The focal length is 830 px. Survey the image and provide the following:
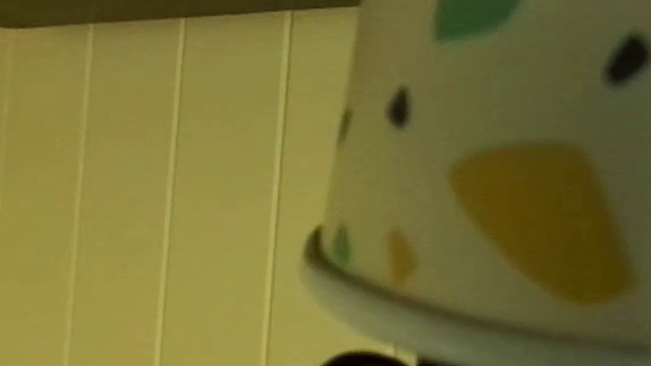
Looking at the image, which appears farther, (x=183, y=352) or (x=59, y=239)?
(x=59, y=239)

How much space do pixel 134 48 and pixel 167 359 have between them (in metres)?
0.20

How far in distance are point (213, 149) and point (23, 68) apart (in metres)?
0.19

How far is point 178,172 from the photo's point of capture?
519 mm

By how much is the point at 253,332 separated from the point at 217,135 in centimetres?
11.8

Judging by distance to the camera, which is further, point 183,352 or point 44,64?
point 44,64

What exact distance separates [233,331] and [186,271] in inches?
1.98

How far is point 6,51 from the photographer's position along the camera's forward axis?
62.4 centimetres

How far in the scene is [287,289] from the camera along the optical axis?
0.47m

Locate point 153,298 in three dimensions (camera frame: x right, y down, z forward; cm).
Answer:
(-10.5, 7.2, 52.8)

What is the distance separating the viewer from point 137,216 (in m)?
0.54

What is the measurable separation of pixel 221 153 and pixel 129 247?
95mm

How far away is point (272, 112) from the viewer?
0.48 meters

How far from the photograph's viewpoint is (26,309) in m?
0.60

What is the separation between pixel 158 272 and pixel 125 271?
0.094ft

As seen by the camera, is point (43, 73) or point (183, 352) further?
point (43, 73)

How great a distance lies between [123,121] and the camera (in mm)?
550

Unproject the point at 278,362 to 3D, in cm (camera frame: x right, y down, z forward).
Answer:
(-2.6, 10.0, 46.7)

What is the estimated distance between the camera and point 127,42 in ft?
1.81

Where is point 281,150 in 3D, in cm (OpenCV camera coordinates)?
(-2.4, -1.8, 47.2)

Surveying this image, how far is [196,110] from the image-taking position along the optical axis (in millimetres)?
512
